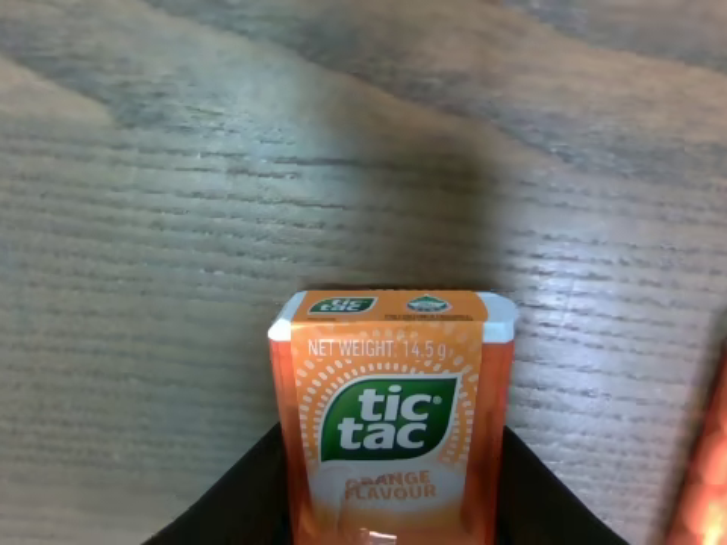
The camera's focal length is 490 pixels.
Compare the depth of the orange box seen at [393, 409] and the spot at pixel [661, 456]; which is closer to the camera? The orange box seen at [393, 409]
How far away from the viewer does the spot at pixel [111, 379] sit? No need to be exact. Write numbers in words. Ninety-four millimetres
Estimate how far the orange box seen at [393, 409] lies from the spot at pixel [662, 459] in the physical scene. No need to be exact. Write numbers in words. Sixty-four millimetres
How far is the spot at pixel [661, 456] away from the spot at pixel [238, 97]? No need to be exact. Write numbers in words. One hundred seven millimetres
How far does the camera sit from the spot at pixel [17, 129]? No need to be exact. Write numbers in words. Eighty-two millimetres
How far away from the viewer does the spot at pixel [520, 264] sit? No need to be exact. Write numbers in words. Eighty-nine millimetres
